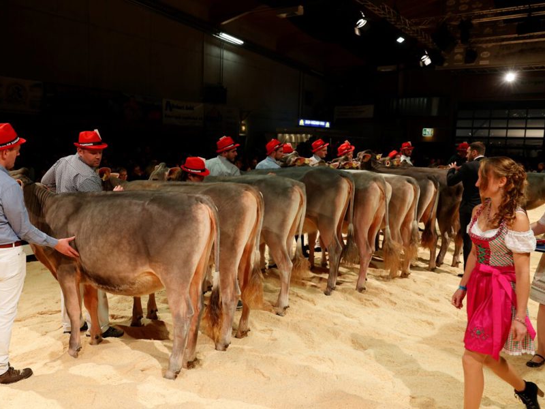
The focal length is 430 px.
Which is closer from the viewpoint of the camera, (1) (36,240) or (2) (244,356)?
(1) (36,240)

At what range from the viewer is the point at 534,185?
10.0 meters

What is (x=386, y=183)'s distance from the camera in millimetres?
6616

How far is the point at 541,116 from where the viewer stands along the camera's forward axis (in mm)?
20840

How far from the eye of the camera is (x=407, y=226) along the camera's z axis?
7.34m

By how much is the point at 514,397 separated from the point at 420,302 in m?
2.33

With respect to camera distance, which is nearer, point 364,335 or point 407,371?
point 407,371

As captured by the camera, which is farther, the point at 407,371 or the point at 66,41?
the point at 66,41

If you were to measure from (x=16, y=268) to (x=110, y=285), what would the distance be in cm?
71

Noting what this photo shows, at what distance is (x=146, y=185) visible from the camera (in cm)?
476

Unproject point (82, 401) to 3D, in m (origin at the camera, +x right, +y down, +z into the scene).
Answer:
(-1.35, 1.39, 2.96)

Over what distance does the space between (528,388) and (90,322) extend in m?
3.51

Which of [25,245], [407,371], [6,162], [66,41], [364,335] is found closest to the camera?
[6,162]

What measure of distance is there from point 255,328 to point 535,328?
326cm

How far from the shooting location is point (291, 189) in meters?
5.15

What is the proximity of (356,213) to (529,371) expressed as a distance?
122 inches

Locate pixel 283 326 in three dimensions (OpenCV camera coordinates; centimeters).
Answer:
(12, 134, 471)

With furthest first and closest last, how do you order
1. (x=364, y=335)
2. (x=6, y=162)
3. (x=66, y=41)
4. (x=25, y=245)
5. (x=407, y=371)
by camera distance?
1. (x=66, y=41)
2. (x=25, y=245)
3. (x=364, y=335)
4. (x=407, y=371)
5. (x=6, y=162)

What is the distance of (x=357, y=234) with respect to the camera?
21.1 feet

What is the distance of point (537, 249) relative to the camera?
308 centimetres

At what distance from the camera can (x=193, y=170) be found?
4836mm

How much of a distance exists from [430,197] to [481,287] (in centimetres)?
523

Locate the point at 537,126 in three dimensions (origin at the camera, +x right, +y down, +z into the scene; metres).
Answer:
(12.49, -3.69, 20.96)
